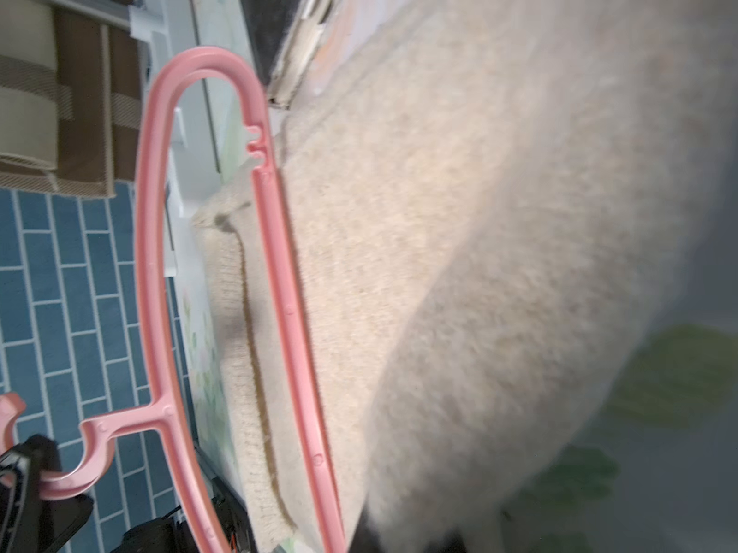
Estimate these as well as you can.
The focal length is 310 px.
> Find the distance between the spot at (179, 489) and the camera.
Approximately 20.6 cm.
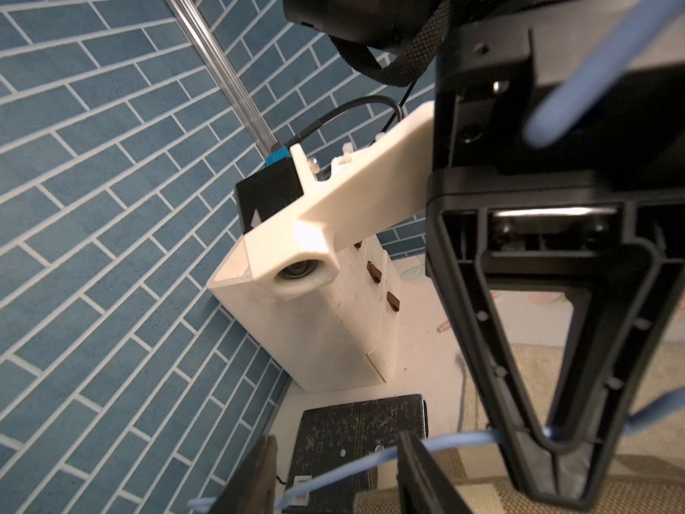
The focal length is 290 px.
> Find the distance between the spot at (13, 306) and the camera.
Approximately 32.0 cm.
